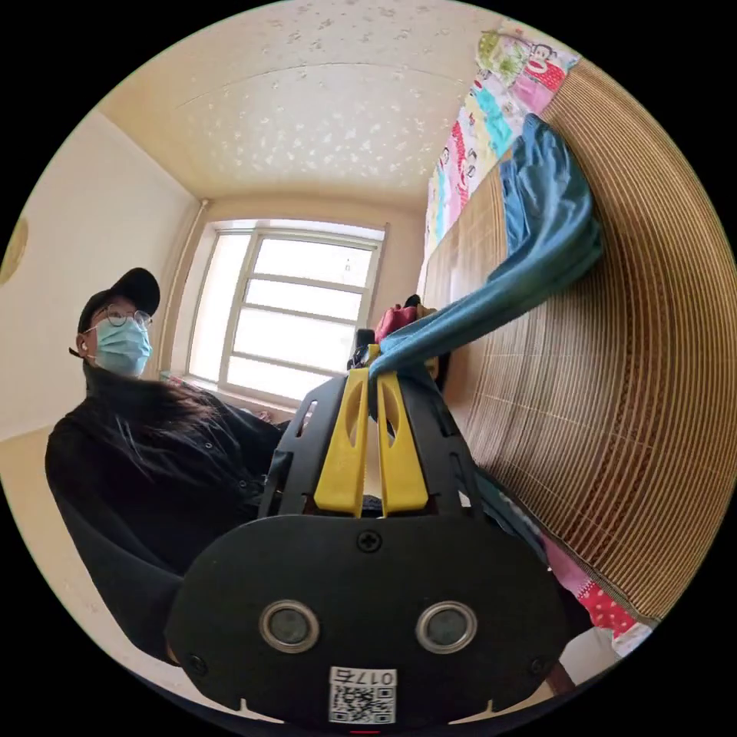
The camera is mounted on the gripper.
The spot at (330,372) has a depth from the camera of 2.29 m.
